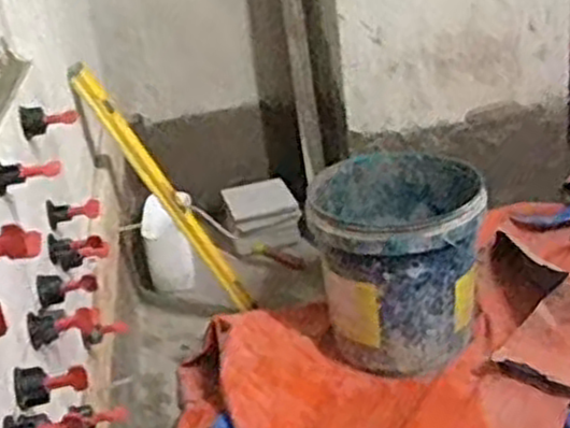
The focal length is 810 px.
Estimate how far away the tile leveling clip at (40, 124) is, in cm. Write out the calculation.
Edges: (23, 133), (77, 112)
Actual size ≈ 5.8 cm
Size in the image = √((77 - 23)² + (133 - 112)²) = 58 px
Depth = focal length · actual size / size in the image = 810 · 5.8 / 58 = 81.0 cm
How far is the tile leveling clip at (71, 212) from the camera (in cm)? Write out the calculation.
Edges: (47, 215), (100, 213)
Actual size ≈ 5.5 cm
Size in the image = √((100 - 47)² + (215 - 213)²) = 53 px
Depth = focal length · actual size / size in the image = 810 · 5.5 / 53 = 84.1 cm
